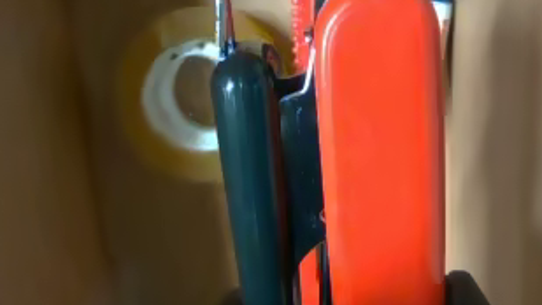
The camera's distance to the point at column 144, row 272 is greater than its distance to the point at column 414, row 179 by 16.0 cm.
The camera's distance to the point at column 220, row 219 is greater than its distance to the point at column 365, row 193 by 14.9 cm.
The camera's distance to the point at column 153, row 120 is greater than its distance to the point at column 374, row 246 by 13.7 cm.
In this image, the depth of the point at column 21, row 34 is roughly 18.9 cm.
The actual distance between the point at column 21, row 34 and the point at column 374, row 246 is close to 15.6 cm.
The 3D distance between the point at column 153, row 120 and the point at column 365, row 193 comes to 14.9 cm.
